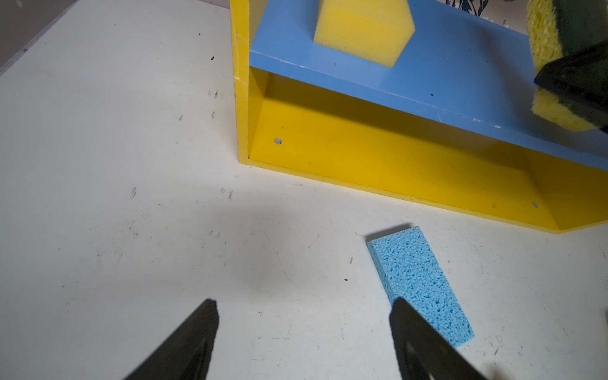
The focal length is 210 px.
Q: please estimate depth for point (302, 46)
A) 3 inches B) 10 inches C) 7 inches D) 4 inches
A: C
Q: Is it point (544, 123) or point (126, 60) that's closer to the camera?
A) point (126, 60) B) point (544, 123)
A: B
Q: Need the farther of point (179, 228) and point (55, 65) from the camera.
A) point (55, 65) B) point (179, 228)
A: A
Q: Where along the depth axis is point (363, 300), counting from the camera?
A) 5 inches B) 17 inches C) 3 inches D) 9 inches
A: D
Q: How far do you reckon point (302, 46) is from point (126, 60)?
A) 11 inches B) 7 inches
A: A
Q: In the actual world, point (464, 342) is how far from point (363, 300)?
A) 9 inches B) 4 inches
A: B
